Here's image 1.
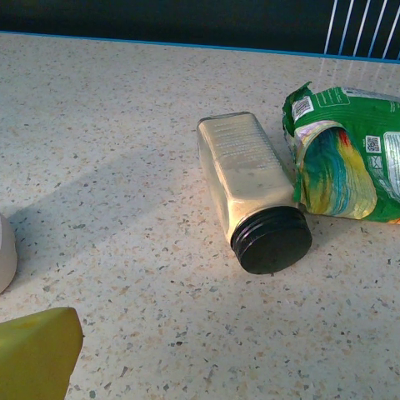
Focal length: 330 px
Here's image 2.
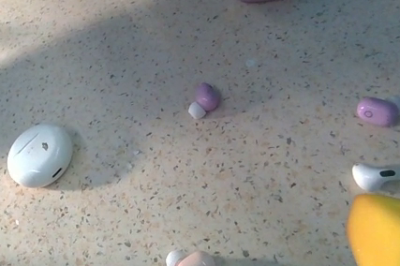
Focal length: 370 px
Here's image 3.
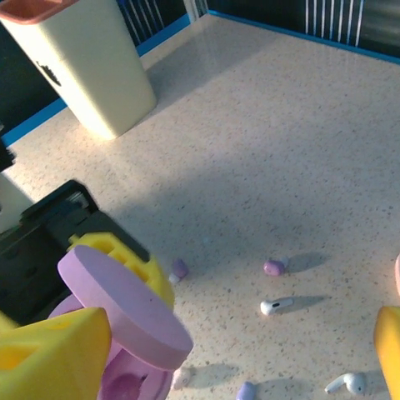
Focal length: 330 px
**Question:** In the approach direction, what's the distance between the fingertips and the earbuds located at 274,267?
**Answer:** 8.4 in

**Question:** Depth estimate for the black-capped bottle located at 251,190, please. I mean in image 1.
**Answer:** 6.9 in

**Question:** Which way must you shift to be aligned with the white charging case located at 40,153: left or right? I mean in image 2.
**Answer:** Left

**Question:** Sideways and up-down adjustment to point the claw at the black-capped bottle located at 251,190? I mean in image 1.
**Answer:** Right by 0.2 in, then up by 0.0 in

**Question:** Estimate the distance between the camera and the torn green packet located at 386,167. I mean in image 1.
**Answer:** 8.7 in

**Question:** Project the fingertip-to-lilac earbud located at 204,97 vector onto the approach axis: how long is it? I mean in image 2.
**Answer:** 6.3 in

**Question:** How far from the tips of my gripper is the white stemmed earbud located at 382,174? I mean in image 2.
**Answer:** 6.0 in

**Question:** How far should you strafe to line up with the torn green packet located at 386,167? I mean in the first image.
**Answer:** Right by 3.9 in

